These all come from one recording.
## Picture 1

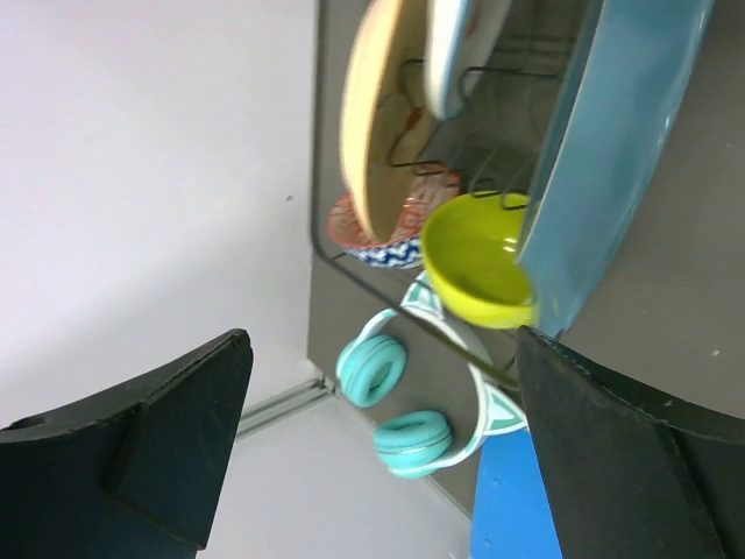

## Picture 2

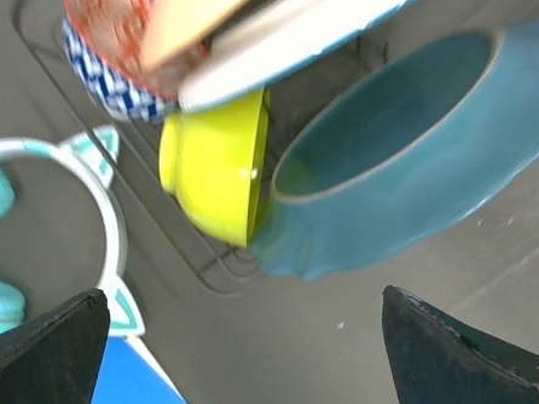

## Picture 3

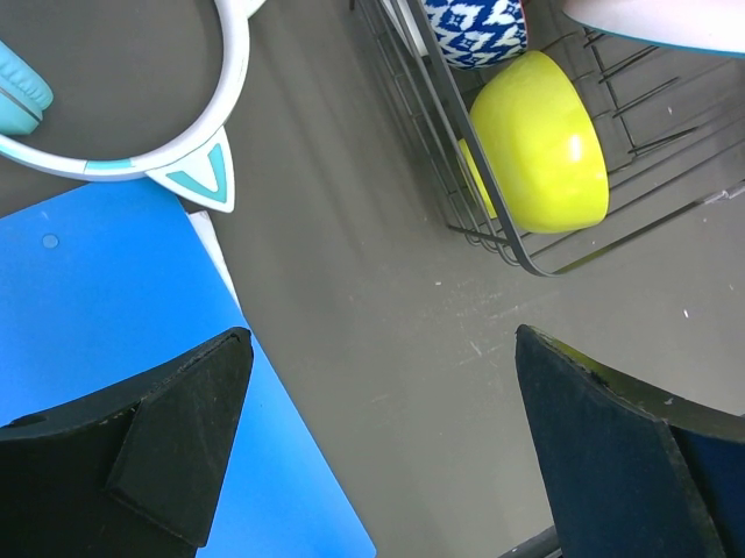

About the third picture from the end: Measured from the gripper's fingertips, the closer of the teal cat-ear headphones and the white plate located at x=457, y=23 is the white plate.
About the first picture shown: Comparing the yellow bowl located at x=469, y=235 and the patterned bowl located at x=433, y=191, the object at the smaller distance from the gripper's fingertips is the yellow bowl.
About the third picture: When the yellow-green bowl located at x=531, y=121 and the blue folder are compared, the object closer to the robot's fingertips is the yellow-green bowl.
